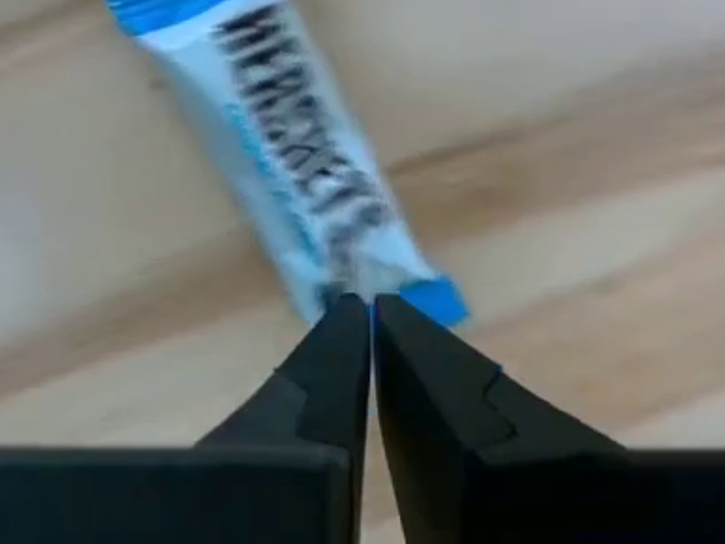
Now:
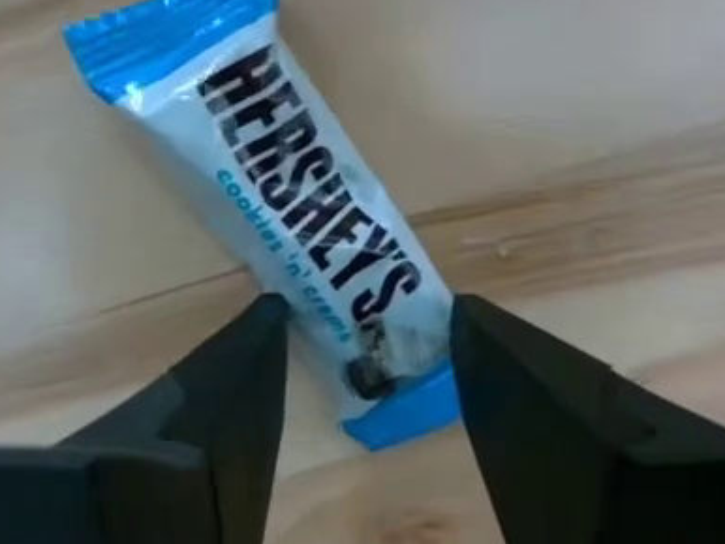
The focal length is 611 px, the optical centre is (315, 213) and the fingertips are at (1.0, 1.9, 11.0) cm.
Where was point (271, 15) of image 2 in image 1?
out of view
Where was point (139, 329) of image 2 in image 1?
[175, 280]
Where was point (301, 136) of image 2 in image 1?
[298, 83]
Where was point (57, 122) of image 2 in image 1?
[90, 101]
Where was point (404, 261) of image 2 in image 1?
[374, 200]
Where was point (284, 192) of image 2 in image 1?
[279, 129]
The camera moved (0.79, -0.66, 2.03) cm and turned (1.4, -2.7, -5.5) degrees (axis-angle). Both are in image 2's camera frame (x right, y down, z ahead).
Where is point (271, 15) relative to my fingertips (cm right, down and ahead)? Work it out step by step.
Same point in image 1: out of view, so can't triangulate
Estimated depth ≈ 9.0 cm
Right of the camera = (x - centre x) × depth / focal length = (271 - 315) × 9.0 / 611 = -0.6 cm
Down from the camera = (y - centre y) × depth / focal length = (15 - 213) × 9.0 / 611 = -2.9 cm
Offset = (right, down, depth) - fingertips = (-0.6, -2.9, 9.0) - (1.0, 1.9, 11.0) = (-1.6, -4.8, -2.0) cm
Would the fingertips close on that exact spot? no
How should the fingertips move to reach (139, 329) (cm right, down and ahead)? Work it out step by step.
Same point in image 1: (175, 280)
Lens distortion: small
Corrected for the turn = (175, 280) rotated by (-1.4, 2.7, 5.5) degrees = (198, 282)
Disparity in x = 198 - 139 = 59 px
Pixels from centre = 198 - 315 = -117 px
Depth = (focal length × move right - pixels from centre × move ahead) / disparity = (611 × 0.79 - (-117) × 2.03) / 59 = (482.69 - (-237.51)) / 59 = 720.2 / 59 = 12.2 cm
Right of the camera = (x - centre x) × depth / focal length = (139 - 315) × 12.2 / 611 = -3.5 cm
Down from the camera = (y - centre y) × depth / focal length = (329 - 213) × 12.2 / 611 = 2.3 cm
Offset = (right, down, depth) - fingertips = (-3.5, 2.3, 12.2) - (1.0, 1.9, 11.0) = (-4.5, 0.4, 1.2) cm
Would the fingertips close on that exact spot? maybe
